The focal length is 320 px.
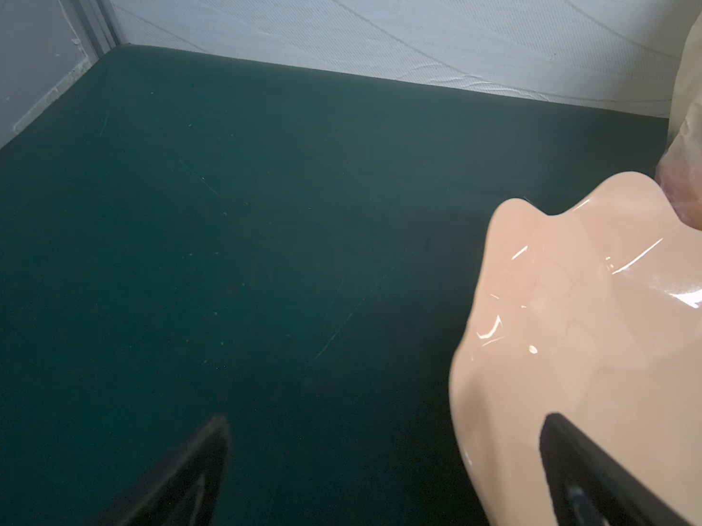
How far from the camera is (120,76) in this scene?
1.115 ft

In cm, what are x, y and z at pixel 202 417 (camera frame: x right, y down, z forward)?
(-6.8, 6.8, 16.0)

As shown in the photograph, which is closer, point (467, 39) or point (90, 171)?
point (90, 171)

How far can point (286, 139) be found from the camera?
11.61 inches

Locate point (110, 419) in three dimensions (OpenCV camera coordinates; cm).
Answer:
(-10.8, 6.6, 16.0)

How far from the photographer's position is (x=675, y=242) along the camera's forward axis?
0.173 m

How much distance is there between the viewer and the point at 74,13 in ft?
1.109

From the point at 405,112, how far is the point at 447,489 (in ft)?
1.025

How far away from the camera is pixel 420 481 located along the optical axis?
14.5cm

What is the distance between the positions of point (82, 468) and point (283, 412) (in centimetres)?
8.1

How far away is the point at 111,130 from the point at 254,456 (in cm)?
27.8

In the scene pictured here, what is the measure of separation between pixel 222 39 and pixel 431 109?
9.01 inches

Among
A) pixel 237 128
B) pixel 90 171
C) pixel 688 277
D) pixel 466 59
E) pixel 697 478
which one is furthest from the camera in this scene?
pixel 466 59

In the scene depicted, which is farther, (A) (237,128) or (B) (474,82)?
(B) (474,82)

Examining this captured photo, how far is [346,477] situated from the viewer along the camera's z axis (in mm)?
146

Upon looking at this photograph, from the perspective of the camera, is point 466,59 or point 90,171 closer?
point 90,171

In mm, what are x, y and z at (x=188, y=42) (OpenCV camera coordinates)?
(-168, -217, 354)

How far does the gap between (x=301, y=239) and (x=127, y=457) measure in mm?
136

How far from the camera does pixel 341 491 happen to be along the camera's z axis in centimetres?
14.4

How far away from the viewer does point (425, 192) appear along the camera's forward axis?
0.857 ft

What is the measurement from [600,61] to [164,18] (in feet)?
1.530

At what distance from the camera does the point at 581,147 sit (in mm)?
317

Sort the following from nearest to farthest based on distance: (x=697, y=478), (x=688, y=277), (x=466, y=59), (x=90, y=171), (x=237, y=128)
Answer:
(x=697, y=478) < (x=688, y=277) < (x=90, y=171) < (x=237, y=128) < (x=466, y=59)
